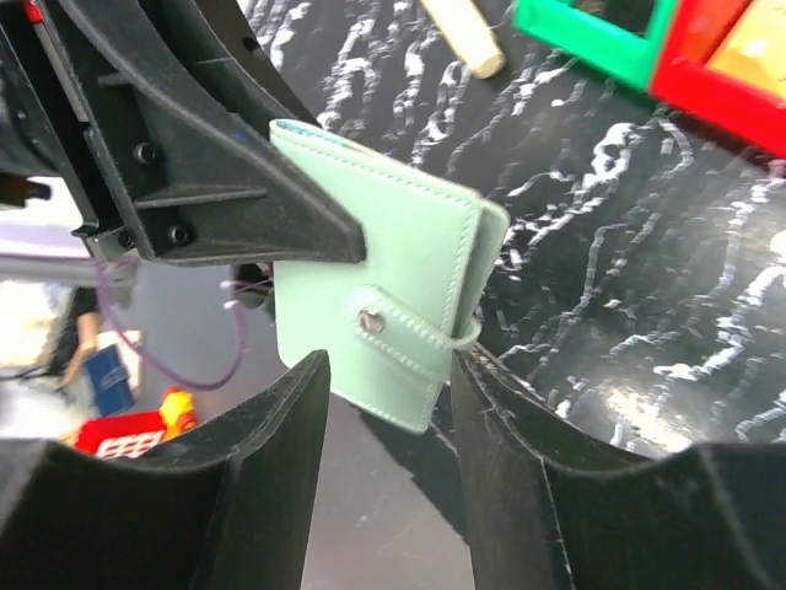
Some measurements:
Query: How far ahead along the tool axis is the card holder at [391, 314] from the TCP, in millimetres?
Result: Roughly 18 millimetres ahead of the tips.
